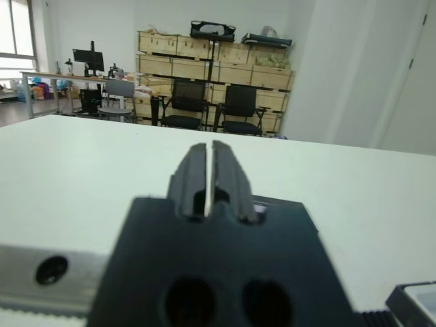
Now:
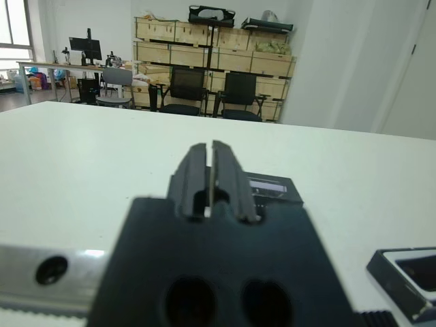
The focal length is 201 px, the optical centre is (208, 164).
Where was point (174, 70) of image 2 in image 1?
[175, 82]
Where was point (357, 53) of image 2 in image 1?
[356, 68]
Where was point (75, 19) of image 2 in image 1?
[79, 31]
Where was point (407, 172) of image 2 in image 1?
[415, 191]
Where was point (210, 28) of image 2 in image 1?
[211, 42]
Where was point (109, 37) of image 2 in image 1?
[112, 49]
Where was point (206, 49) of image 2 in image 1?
[207, 62]
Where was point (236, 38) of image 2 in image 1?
[236, 52]
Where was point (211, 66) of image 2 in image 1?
[212, 79]
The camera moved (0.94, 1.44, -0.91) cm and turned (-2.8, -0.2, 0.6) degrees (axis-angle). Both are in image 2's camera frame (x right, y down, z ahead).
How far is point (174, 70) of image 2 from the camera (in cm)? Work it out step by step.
Match in image 1: (175, 82)
Lens distortion: small
Without the rotation = (175, 82) rotated by (2.8, 0.2, -0.6) degrees = (174, 71)
Shift in y = 71 − 70 = 1 px, too small to triangulate
Depth by eye ≈ 257.2 cm
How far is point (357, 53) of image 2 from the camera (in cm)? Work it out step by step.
Match in image 1: (356, 68)
Lens distortion: small
Without the rotation = (356, 68) rotated by (2.8, 0.2, -0.6) degrees = (360, 54)
Shift in x = 360 − 357 = 3 px, too small to triangulate
Depth by eye ≈ 209.9 cm
